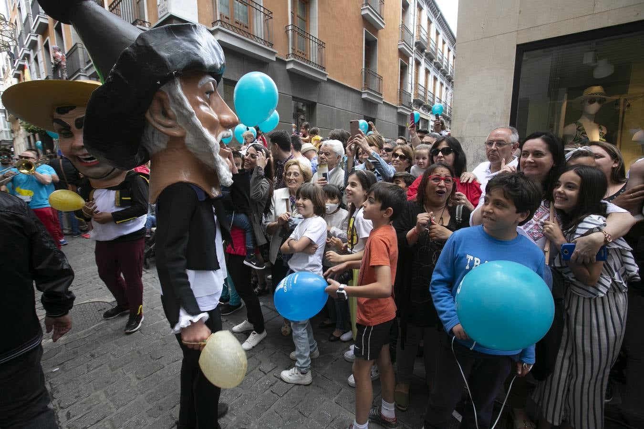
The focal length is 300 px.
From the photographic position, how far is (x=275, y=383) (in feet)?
8.31

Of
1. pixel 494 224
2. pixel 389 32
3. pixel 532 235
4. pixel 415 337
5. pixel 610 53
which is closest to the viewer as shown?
pixel 494 224

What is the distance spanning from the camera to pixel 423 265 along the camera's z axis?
228 centimetres

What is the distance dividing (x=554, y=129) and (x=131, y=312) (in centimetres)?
658

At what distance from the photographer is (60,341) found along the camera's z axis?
3.15 meters

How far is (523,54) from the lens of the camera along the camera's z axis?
4703mm

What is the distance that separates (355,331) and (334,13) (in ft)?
44.8

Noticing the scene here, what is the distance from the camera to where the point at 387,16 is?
16188 millimetres

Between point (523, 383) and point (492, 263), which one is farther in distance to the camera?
point (523, 383)

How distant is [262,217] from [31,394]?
2158mm

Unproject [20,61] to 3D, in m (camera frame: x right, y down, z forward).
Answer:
(-18.52, -9.40, 18.23)

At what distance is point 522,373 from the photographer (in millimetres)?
1674

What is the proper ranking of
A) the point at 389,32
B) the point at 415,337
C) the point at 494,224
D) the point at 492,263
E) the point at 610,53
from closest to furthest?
the point at 492,263 → the point at 494,224 → the point at 415,337 → the point at 610,53 → the point at 389,32

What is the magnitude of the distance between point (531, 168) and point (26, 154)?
7719 mm

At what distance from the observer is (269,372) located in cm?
265

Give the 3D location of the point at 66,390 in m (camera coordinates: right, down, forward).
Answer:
(-2.14, 1.47, 2.48)

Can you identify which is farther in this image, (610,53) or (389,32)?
(389,32)

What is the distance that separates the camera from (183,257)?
4.85ft

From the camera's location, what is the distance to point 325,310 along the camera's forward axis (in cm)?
370

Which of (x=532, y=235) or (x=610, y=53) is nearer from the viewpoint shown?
(x=532, y=235)

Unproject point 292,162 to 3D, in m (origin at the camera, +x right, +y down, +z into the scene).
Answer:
(-0.34, -0.58, 3.34)

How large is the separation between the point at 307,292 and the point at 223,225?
0.67 metres

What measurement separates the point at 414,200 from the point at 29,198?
6508 mm
